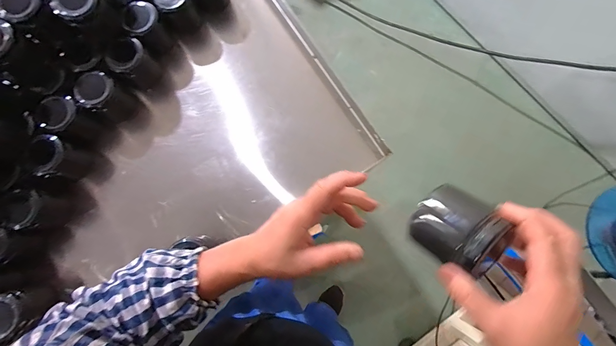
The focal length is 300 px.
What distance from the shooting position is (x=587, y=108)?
125.6 cm

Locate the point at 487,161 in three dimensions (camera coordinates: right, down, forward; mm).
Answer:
(966, -64, 1615)

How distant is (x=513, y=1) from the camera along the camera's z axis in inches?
48.52

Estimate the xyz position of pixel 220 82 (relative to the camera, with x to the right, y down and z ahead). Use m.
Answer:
(-0.165, -0.171, 0.567)

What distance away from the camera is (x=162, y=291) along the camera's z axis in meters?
0.290

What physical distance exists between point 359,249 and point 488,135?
1.613 m

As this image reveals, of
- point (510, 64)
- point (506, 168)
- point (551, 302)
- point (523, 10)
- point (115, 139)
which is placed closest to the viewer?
point (551, 302)

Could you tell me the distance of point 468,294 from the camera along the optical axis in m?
0.232

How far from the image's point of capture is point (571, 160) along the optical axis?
1.423 m

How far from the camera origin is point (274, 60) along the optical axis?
0.578m

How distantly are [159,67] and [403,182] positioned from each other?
4.974 ft

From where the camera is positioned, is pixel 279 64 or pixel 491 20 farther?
pixel 491 20

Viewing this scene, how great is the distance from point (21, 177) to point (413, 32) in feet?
5.062

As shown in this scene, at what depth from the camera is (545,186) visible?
59.36 inches

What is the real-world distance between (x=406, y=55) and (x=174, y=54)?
1.210 metres

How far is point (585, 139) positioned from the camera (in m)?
1.288

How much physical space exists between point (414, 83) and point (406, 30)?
0.847 feet

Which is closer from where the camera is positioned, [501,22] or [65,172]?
[65,172]

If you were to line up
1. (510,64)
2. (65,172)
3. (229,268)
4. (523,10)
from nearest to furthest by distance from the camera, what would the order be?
(229,268), (65,172), (523,10), (510,64)

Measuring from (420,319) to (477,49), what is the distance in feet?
4.067

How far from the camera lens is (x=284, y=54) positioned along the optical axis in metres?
0.577

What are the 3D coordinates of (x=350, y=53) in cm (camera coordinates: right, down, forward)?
(20.7, -58.8, 147.7)

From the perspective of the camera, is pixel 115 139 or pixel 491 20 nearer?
pixel 115 139
